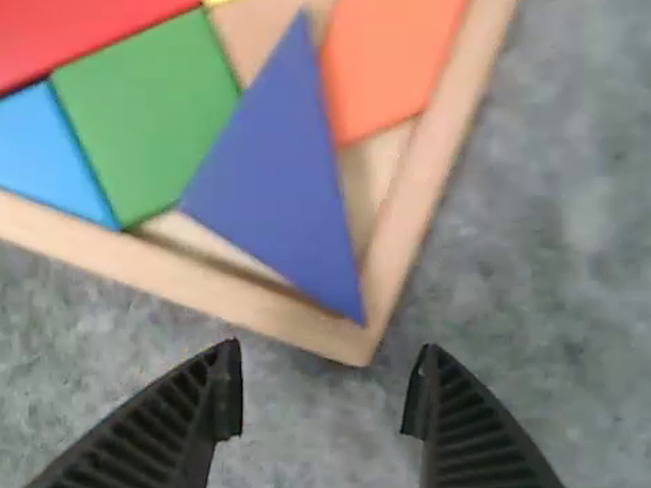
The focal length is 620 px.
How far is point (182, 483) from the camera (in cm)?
9.5
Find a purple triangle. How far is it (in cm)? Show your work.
Position in the image: (270, 184)
Edge pixels: (183, 193), (337, 165)
Size in the image = √((337 - 183)² + (193 - 165)²) = 157 px
Real size ≈ 3.3 cm
Depth = focal length · real size / size in the image = 620 · 3.3 / 157 = 13.0 cm
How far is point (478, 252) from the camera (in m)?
0.153
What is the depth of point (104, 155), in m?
0.136
